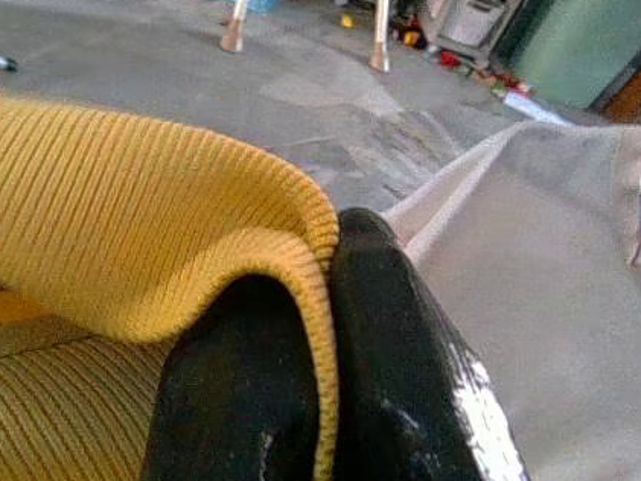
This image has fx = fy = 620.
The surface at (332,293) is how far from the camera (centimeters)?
Around 6.6cm.
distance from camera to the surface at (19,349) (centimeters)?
Around 9.8cm.
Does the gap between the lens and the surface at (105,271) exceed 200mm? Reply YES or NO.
NO.
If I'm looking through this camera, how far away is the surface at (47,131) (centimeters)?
Around 6.9cm.
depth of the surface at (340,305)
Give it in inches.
Around 2.5in.
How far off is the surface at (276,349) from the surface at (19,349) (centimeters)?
Around 5.9cm.
